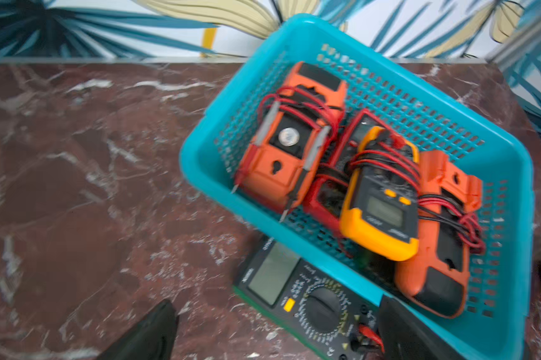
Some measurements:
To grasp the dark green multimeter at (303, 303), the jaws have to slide right.
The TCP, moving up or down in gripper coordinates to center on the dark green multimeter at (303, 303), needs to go 13.5 centimeters down.
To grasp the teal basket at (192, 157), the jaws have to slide left.
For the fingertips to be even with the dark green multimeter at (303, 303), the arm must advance 9.9 centimeters.
